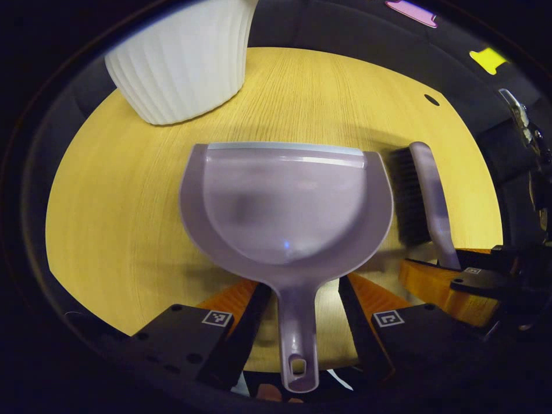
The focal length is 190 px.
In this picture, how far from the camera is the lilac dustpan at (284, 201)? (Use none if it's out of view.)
13.9 centimeters
